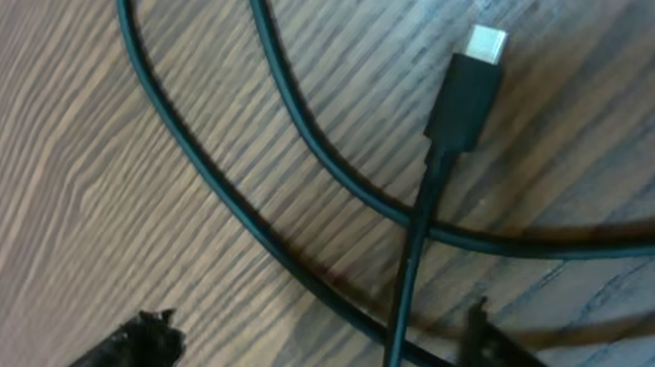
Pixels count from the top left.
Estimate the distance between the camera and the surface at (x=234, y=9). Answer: Approximately 13.3 centimetres.
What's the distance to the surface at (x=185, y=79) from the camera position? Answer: Approximately 14.4 centimetres.
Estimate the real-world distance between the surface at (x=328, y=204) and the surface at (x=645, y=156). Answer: Approximately 7.6 centimetres.
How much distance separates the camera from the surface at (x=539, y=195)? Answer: Approximately 11.5 centimetres.
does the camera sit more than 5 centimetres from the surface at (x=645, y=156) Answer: Yes.
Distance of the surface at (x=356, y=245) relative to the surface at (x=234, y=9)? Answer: Approximately 7.4 centimetres.
